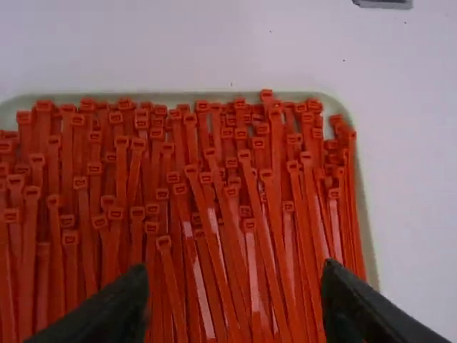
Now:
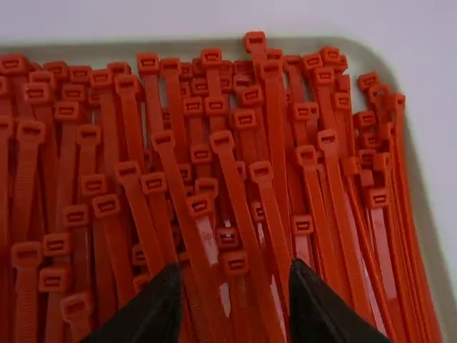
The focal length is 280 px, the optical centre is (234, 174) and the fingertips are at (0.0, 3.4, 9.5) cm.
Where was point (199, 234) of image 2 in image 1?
[230, 208]
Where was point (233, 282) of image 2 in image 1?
[248, 235]
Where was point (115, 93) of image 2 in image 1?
[183, 123]
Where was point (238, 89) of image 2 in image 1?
[254, 124]
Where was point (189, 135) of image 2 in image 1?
[224, 150]
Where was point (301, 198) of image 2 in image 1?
[288, 191]
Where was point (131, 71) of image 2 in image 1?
[190, 109]
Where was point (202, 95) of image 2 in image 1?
[232, 126]
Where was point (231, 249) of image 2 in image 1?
[247, 217]
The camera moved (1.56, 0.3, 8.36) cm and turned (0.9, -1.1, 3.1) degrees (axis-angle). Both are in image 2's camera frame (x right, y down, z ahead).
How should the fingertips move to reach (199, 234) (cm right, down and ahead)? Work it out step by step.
Match in image 1: (230, 208)
Lens distortion: small
Without the rotation = (230, 208) rotated by (-0.9, 1.1, -3.1) degrees = (237, 212)
Parallax in x = 237 − 199 = 38 px
Pixels from centre = 237 − 234 = 3 px
Depth = (focal length × move right − pixels from centre × move ahead) ÷ parallax = (280 × 1.56 − 3 × 8.36) ÷ 38 = (436.8 − 25.08) ÷ 38 = 411.72 ÷ 38 = 10.8 cm
Right of the camera = (x − centre x) × depth ÷ focal length = (199 − 234) × 10.8 ÷ 280 = -1.4 cm
Down from the camera = (y − centre y) × depth ÷ focal length = (234 − 174) × 10.8 ÷ 280 = 2.3 cm
From the fingertips = (right, down, depth) − fingertips = (-1.4, 2.3, 10.8) − (0.0, 3.4, 9.5) = (-1.4, -1.1, 1.3) cm
Is that point where the fingertips would close? no
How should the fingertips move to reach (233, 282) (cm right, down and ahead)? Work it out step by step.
Match in image 1: (248, 235)
Lens distortion: small
Without the rotation = (248, 235) rotated by (-0.9, 1.1, -3.1) degrees = (257, 239)
Parallax in y = 239 − 282 = -43 px
Pixels from centre = 239 − 174 = 65 px
Depth = (focal length × move down − pixels from centre × move ahead) ÷ parallax = (280 × 0.3 − 65 × 8.36) ÷ (-43) = (84 − 543.4) ÷ (-43) = -459.4 ÷ (-43) = 10.7 cm
Right of the camera = (x − centre x) × depth ÷ focal length = (233 − 234) × 10.7 ÷ 280 = 0.0 cm
Down from the camera = (y − centre y) × depth ÷ focal length = (282 − 174) × 10.7 ÷ 280 = 4.1 cm
From the fingertips = (right, down, depth) − fingertips = (0.0, 4.1, 10.7) − (0.0, 3.4, 9.5) = (0.0, 0.7, 1.2) cm
Is that point where the fingertips would close? maybe
